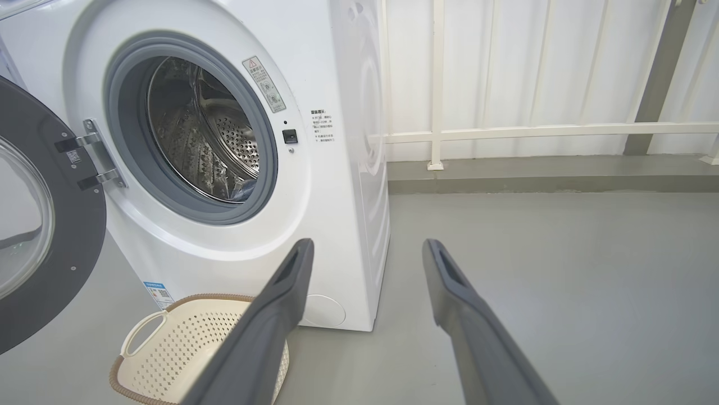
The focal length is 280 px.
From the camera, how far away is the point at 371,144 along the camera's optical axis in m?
0.578

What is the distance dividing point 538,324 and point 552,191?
2.370 ft

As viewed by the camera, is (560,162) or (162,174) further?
(560,162)

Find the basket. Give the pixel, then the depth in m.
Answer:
(180, 343), 0.579 m

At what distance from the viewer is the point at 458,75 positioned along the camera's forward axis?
3.519ft

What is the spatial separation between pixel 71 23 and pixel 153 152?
0.230 meters

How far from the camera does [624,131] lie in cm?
101.5

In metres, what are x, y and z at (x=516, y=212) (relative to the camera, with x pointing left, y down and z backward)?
(-0.571, 0.046, -1.001)

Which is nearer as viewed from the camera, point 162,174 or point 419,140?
point 162,174

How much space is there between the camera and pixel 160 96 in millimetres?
557

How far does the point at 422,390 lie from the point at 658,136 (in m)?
1.376

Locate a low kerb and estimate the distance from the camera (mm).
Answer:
(550,183), 1090 mm

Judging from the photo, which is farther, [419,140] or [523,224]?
[419,140]

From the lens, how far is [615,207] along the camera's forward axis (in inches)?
37.65

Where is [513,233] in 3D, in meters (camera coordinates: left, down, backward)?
(-0.498, 0.107, -0.887)

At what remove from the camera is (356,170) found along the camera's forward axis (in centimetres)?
45.6

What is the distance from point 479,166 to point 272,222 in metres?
1.011

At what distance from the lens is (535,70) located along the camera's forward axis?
1017mm

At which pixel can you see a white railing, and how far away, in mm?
(533, 132), 1097 mm

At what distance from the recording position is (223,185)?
0.688 metres
